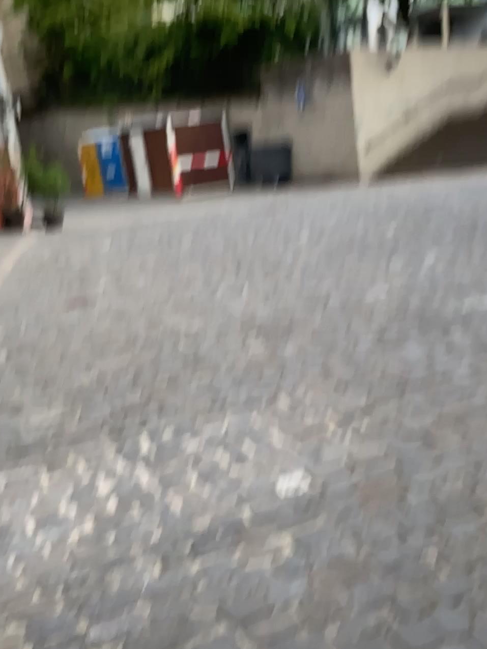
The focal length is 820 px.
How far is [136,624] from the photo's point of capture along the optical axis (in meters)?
2.44

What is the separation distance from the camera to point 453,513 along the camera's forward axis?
2699 millimetres

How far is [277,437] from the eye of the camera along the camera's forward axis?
3.65 m

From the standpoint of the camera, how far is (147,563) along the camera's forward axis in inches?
109

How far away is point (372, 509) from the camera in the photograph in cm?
282

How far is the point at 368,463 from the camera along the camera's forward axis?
10.5ft

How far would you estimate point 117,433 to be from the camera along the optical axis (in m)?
4.13

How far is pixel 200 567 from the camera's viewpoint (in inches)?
105

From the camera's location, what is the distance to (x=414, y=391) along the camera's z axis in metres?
4.04
